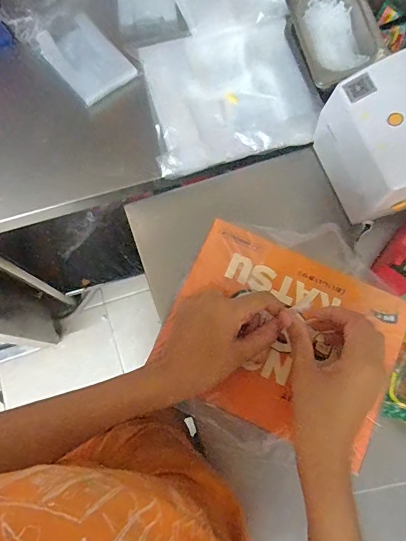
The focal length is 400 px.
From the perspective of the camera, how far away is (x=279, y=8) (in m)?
0.667

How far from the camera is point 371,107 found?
0.507 m

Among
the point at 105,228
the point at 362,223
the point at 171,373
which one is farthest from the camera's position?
the point at 105,228

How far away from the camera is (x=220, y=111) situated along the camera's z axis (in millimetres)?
655

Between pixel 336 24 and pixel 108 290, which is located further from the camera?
pixel 108 290

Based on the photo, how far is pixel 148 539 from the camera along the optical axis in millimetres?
252

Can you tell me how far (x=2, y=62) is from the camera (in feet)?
2.227

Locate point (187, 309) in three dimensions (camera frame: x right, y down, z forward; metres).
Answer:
(-0.014, 0.036, 0.360)

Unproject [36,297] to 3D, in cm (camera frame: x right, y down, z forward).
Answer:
(-46.7, 7.7, 111.1)

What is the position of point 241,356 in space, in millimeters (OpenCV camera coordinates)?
(34, 77, 354)

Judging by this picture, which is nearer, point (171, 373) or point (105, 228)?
point (171, 373)

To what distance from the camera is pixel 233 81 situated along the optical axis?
0.664 m

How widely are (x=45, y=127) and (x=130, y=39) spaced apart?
0.714ft

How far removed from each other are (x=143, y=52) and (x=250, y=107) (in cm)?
21.8

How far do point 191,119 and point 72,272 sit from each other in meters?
0.674

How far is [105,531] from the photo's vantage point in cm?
22.2

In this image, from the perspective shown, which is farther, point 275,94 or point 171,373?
point 275,94

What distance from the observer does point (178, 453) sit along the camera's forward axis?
424mm

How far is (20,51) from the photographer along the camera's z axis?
67.8cm

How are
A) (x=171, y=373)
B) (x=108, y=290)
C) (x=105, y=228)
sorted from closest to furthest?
(x=171, y=373) < (x=105, y=228) < (x=108, y=290)

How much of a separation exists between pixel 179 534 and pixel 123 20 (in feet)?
2.533

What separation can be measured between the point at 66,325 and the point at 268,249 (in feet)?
3.500

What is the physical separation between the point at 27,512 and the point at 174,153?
52.4cm
